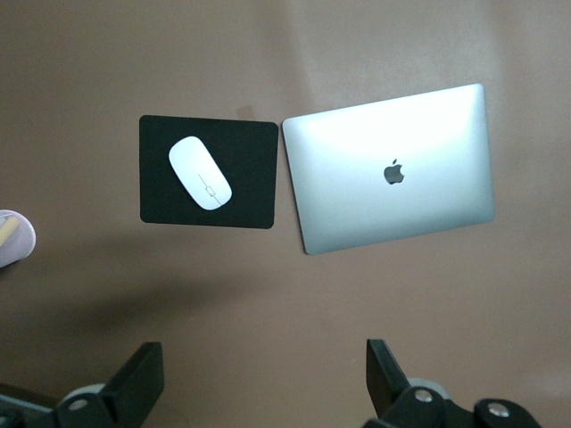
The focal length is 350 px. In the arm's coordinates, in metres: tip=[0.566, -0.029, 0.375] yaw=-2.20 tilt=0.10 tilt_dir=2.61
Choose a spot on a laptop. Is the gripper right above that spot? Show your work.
Laptop: at (389, 169)
Spot straight below the gripper: (279, 212)
Error right in the picture ≈ 0.168 m
Error up in the picture ≈ 0.063 m
Picture right, in the arm's axes = (cos(yaw), sin(yaw)) = (cos(-2.20), sin(-2.20)) = (-0.589, -0.808)
Picture up, in the arm's axes = (-sin(yaw), cos(yaw)) = (0.808, -0.589)
Move = error right × picture right + error up × picture up = 0.168 × (-0.589, -0.808) + 0.063 × (0.808, -0.589) = (-0.048, -0.173) m
Goal = tip + move = (0.566, -0.029) + (-0.048, -0.173) = (0.518, -0.202) m
Distance to move = √((-0.048)² + (-0.173)²) = 0.180 m
Lined up (within 0.02 m)? 0.180 ≥ 0.02, so no
